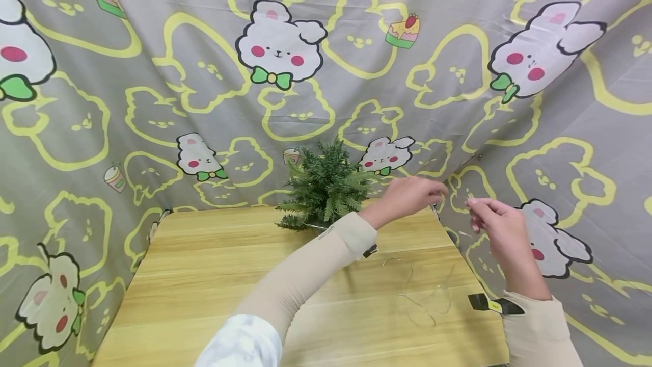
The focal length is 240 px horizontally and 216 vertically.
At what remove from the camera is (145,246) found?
29.15 inches

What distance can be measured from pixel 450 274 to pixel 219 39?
35.70 inches

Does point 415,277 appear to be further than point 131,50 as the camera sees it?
Yes

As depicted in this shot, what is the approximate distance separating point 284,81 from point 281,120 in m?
0.114

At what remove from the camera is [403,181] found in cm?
44.8

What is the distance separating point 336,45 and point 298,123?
231 millimetres

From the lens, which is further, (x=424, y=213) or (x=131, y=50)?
(x=424, y=213)

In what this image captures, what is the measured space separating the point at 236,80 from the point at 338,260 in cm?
52.4

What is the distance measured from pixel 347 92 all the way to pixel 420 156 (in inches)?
13.71

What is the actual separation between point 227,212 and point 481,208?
2.588 feet

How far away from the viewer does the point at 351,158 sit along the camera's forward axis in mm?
804

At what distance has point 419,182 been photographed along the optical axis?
1.402 feet

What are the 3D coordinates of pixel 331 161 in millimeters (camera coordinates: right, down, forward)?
(12, -63, 584)

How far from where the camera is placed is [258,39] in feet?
1.748

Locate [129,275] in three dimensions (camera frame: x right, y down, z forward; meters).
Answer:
(-0.558, 0.288, 0.672)

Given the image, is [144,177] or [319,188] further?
[144,177]

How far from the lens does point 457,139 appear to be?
27.64 inches

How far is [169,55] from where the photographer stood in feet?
1.629

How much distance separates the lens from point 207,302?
617 mm

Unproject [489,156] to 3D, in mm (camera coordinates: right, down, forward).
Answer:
(455, -87, 659)

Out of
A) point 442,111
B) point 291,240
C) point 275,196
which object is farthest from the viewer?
point 275,196

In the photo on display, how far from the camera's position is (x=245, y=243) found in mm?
752

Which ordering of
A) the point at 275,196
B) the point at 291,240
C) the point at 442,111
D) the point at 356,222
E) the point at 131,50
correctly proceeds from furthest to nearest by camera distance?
the point at 275,196 > the point at 291,240 > the point at 442,111 > the point at 131,50 > the point at 356,222
